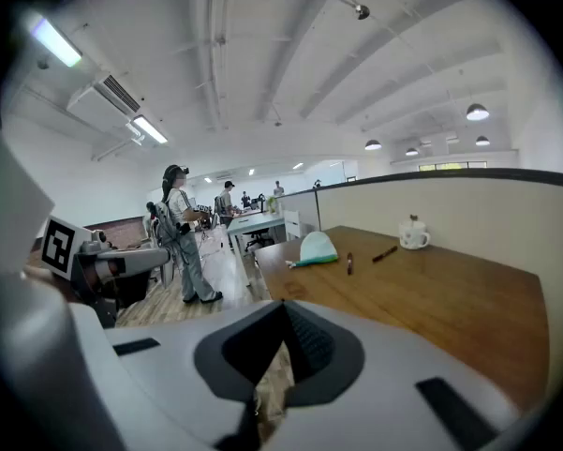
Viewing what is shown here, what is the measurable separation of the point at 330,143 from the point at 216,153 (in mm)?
3593

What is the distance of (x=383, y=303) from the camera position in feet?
0.80

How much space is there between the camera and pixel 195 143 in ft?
11.28

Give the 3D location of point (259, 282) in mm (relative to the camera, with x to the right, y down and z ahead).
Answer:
(-309, 776, 1829)

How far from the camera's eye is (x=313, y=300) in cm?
31.6

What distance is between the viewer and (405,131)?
3795mm

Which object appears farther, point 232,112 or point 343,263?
point 232,112

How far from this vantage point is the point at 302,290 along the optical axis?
0.36 metres

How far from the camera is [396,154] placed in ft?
14.89

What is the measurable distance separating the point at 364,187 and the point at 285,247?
1.736 ft

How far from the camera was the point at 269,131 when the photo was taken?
149.10 inches

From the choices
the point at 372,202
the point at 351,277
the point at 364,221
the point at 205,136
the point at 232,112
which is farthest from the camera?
the point at 205,136

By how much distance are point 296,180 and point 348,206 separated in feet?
15.10

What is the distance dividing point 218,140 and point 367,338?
185.45 inches

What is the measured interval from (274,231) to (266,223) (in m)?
1.40

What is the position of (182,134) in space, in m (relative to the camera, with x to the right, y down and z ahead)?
(-2.773, -2.531, 3.109)

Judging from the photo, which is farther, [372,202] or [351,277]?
[372,202]

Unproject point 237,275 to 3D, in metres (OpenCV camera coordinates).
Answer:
(-0.707, 0.791, 2.140)

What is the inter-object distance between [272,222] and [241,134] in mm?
3513

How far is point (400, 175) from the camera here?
1.559 feet

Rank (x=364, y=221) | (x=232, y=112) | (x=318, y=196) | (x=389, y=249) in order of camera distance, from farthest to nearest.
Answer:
(x=232, y=112) → (x=318, y=196) → (x=364, y=221) → (x=389, y=249)

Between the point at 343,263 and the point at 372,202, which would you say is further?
the point at 372,202

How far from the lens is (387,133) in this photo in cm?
424.3
